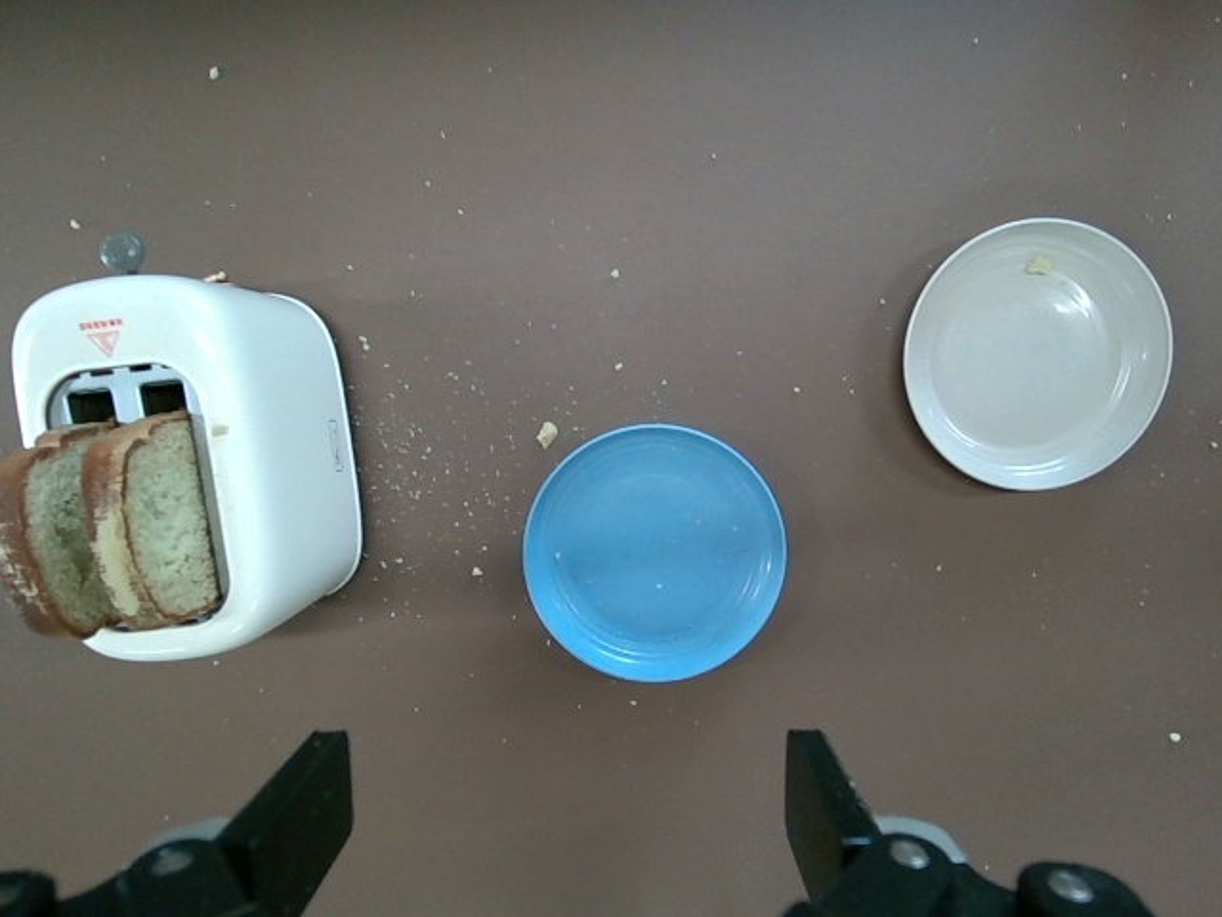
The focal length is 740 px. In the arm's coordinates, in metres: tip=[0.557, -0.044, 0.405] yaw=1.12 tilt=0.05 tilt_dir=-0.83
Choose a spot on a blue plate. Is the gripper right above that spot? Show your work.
Blue plate: at (655, 530)
Spot straight below the gripper: (615, 475)
Offset right in the picture ≈ 0.031 m
Offset up in the picture ≈ -0.043 m
Picture right, in the arm's axes = (cos(yaw), sin(yaw)) = (cos(1.12), sin(1.12)) = (0.436, 0.900)
Picture up, in the arm's axes = (-sin(yaw), cos(yaw)) = (-0.900, 0.436)
Move = offset right · picture right + offset up · picture up = 0.031 · (0.436, 0.900) + (-0.043) · (-0.900, 0.436) = (0.052, 0.009) m
New position = tip + move = (0.557, -0.044) + (0.052, 0.009) = (0.609, -0.035) m
Distance to move = √(0.052² + 0.009²) = 0.053 m
Lined up (within 0.02 m)? 0.053 ≥ 0.02, so no
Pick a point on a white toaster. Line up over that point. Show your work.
White toaster: at (125, 348)
Spot straight below the gripper: (615, 475)
Offset right in the picture ≈ -0.266 m
Offset up in the picture ≈ 0.098 m
Picture right, in the arm's axes = (cos(yaw), sin(yaw)) = (cos(1.12), sin(1.12)) = (0.436, 0.900)
Picture up, in the arm's axes = (-sin(yaw), cos(yaw)) = (-0.900, 0.436)
Move = offset right · picture right + offset up · picture up = -0.266 · (0.436, 0.900) + 0.098 · (-0.900, 0.436) = (-0.204, -0.197) m
New position = tip + move = (0.557, -0.044) + (-0.204, -0.197) = (0.353, -0.241) m
Distance to move = √((-0.204)² + (-0.197)²) = 0.284 m
Lined up before the move (within 0.02 m)? 0.284 ≥ 0.02, so no
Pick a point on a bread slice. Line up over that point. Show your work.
Bread slice: at (146, 514)
Spot straight below the gripper: (615, 475)
Offset right in the picture ≈ -0.236 m
Offset up in the picture ≈ 0.012 m, ignoring height (the point only appears below the landing spot because of the viewpoint)
Picture right, in the arm's axes = (cos(yaw), sin(yaw)) = (cos(1.12), sin(1.12)) = (0.436, 0.900)
Picture up, in the arm's axes = (-sin(yaw), cos(yaw)) = (-0.900, 0.436)
Move = offset right · picture right + offset up · picture up = -0.236 · (0.436, 0.900) + 0.012 · (-0.900, 0.436) = (-0.114, -0.207) m
New position = tip + move = (0.557, -0.044) + (-0.114, -0.207) = (0.443, -0.251) m
Distance to move = √((-0.114)² + (-0.207)²) = 0.236 m
Lined up before the move (within 0.02 m)? 0.236 ≥ 0.02, so no
